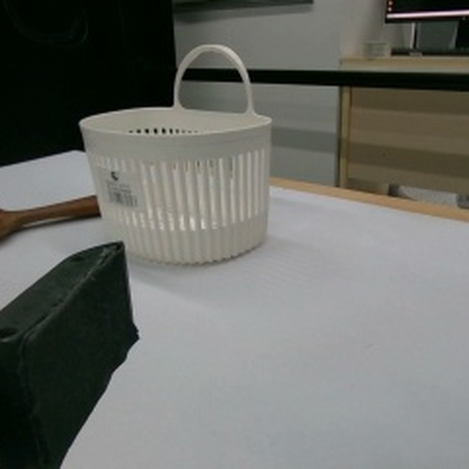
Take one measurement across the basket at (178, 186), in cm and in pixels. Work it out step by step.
True size ~ 13.8 cm
Opposite edges: (94, 181), (271, 138)
Size in pixels = sqrt((271 - 94)**2 + (181 - 138)**2) = 182 px
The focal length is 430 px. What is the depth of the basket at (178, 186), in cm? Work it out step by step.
Depth = focal length * true size / size in pixels = 430 * 13.8 / 182 = 32.6 cm
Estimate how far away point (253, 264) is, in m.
0.33
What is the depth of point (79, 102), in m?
1.10
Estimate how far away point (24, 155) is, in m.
0.97
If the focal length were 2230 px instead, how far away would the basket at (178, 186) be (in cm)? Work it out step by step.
Depth = focal length * true size / size in pixels = 2230 * 13.8 / 182 = 169.1 cm
